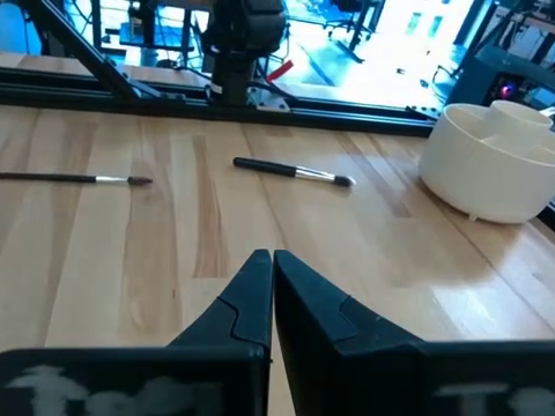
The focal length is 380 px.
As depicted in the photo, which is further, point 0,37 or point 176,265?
point 0,37

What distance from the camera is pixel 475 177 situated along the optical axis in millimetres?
423

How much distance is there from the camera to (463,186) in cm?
43.7

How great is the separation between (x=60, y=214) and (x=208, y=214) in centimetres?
13.1

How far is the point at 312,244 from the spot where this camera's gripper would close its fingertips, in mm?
251

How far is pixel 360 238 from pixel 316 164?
133mm

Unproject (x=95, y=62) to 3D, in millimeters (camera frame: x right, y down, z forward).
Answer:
(-218, -174, 428)

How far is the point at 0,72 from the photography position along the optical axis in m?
0.441

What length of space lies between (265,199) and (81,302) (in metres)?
0.204

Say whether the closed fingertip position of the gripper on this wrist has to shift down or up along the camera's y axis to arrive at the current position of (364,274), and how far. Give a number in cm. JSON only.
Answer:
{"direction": "down", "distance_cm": 4.1}

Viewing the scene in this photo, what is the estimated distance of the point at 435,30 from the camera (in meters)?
4.458

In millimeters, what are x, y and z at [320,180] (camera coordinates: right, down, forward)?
(50, -32, 450)

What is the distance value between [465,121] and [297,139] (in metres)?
0.205

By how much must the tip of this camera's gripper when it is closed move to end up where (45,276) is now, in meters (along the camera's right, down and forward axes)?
(-0.169, 0.033, 0.149)

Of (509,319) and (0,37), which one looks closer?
(509,319)

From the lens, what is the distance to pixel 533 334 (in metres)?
0.334

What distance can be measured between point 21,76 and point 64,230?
286 mm

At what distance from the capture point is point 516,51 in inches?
133.89

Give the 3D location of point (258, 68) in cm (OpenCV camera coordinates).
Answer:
(-2.8, -19.3, 51.7)

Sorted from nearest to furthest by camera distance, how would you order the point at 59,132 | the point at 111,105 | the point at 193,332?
1. the point at 193,332
2. the point at 59,132
3. the point at 111,105

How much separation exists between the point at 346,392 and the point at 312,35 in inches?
192.86

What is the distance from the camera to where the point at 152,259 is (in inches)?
11.65

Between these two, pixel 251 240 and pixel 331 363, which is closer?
pixel 331 363

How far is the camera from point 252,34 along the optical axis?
0.447m

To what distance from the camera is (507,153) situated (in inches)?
15.61

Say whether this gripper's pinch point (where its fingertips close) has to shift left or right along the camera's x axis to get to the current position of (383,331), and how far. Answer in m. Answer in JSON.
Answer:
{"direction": "right", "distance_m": 0.017}

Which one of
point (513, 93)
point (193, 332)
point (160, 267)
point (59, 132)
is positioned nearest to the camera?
point (193, 332)
